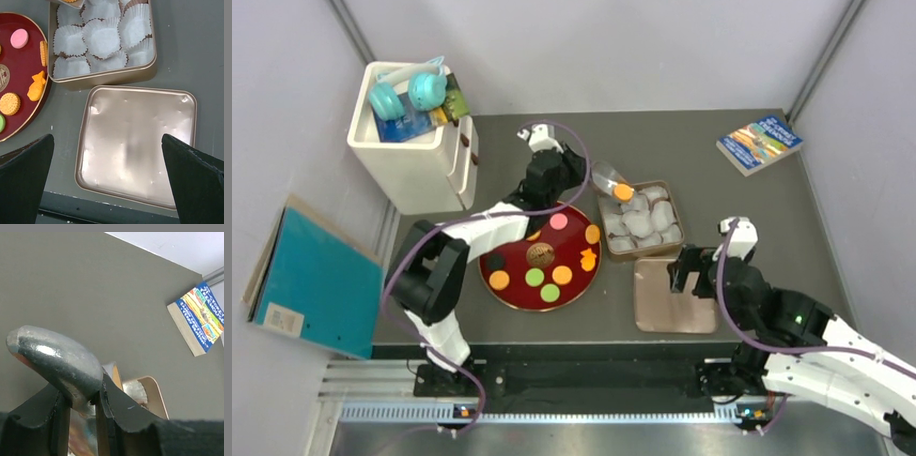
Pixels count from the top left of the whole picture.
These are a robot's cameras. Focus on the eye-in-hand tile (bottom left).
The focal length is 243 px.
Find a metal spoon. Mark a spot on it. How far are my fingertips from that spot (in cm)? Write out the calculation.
Where the fingertips would meet: pixel (82, 372), depth ≈ 14.9 cm
Metal spoon: pixel (54, 356), depth ≈ 8.6 cm
Ahead = object depth − fingertip depth = 8.6 − 14.9 = -6.3 cm
Right of the fingertips ≈ -1.0 cm
Down from the fingertips ≈ -1.4 cm
Total distance = √(ahead² + right² + down²) = √((-6.3)² + (-1.0)² + (-1.4)²) = 6.5 cm
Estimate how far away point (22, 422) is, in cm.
7.0
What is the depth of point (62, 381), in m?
0.092
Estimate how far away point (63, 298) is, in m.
0.373
